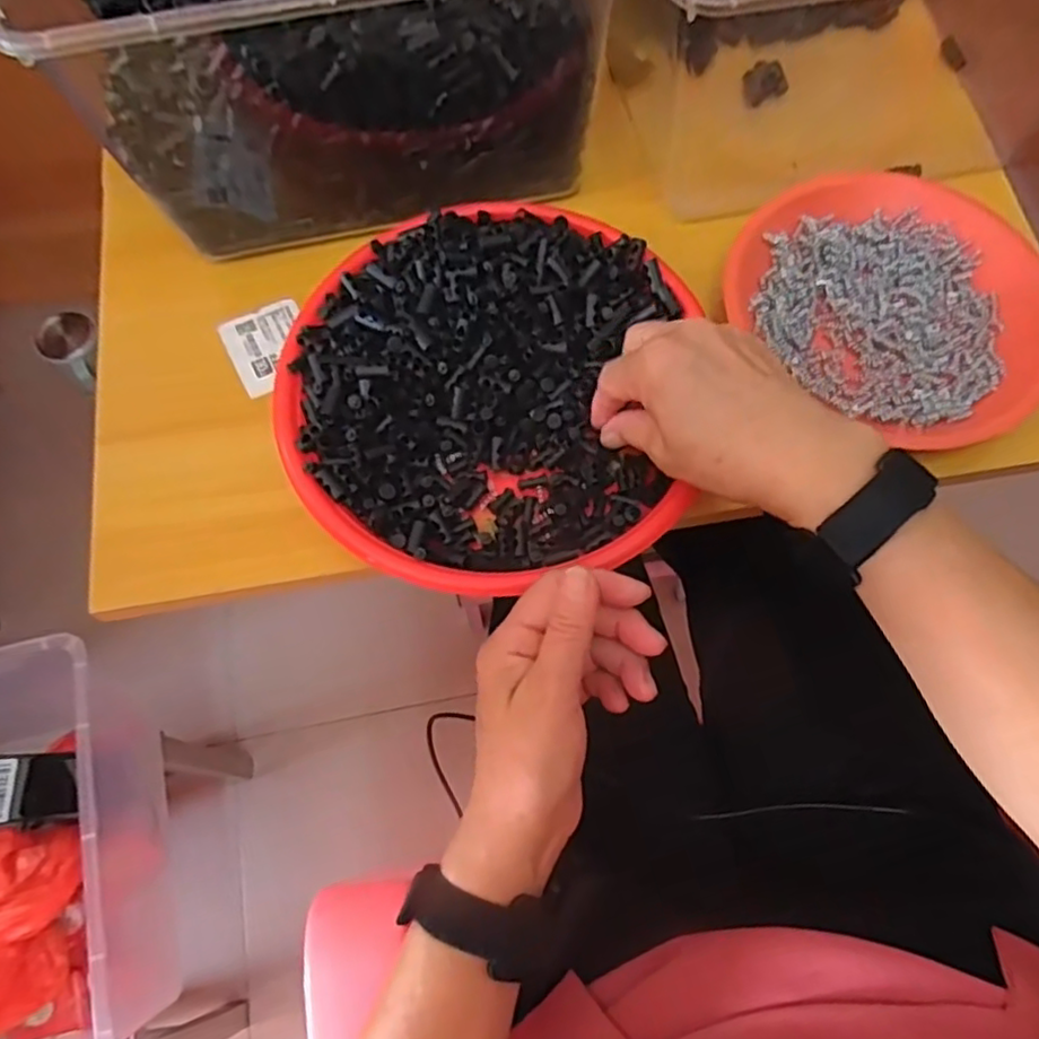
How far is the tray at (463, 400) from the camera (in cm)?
39.5
